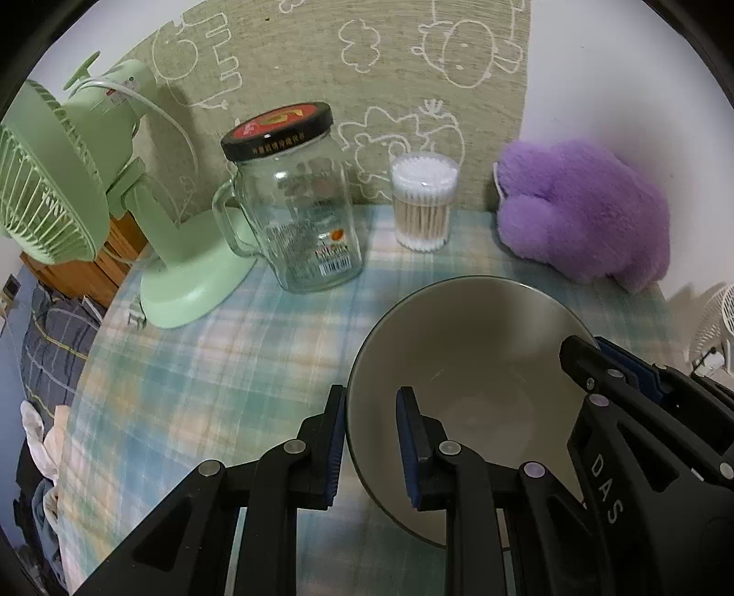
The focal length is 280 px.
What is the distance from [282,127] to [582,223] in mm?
235

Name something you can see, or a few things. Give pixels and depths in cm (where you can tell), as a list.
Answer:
- black lid [278,133]: 12.0 cm
- purple plush toy [583,206]: 17.3 cm
- grey-beige bowl [464,349]: 14.6 cm
- green desk fan [69,193]

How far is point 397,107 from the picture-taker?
20.5 cm

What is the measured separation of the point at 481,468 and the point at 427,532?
43 mm

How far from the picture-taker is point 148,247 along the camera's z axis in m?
0.323

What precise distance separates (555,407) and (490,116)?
9.70 inches

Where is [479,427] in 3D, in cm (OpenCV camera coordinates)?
(6.4, 6.3, 14.8)

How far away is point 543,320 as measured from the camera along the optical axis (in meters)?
0.128

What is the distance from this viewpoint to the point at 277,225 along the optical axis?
17.1 cm

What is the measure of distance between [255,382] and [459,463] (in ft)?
0.560

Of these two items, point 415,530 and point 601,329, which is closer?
point 415,530

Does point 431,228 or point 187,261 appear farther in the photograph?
point 187,261

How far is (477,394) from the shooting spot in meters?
0.150

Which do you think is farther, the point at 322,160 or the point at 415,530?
the point at 322,160

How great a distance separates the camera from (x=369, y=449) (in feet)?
0.348

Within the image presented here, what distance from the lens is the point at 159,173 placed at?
0.876 feet

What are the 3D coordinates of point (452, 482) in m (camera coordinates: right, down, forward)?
(0.023, 0.045, 0.066)

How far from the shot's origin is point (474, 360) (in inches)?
5.81
